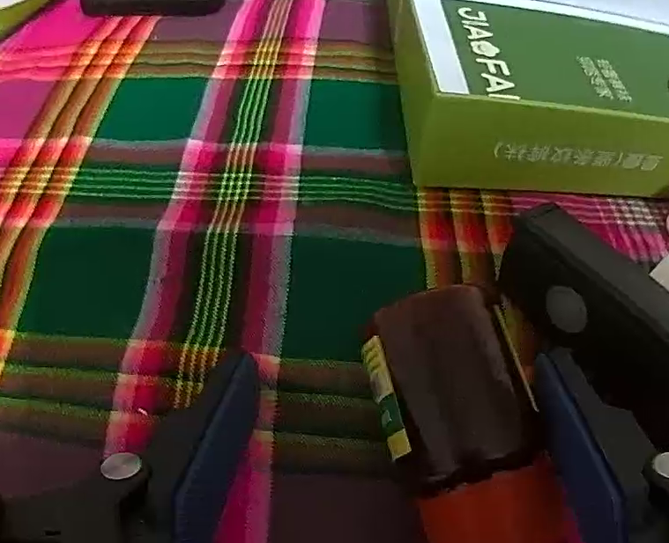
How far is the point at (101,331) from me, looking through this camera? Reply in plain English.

It's about 5.2 in away.

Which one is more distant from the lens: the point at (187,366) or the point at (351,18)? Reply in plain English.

I think the point at (351,18).

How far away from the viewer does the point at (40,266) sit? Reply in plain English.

Its depth is about 5.6 in.

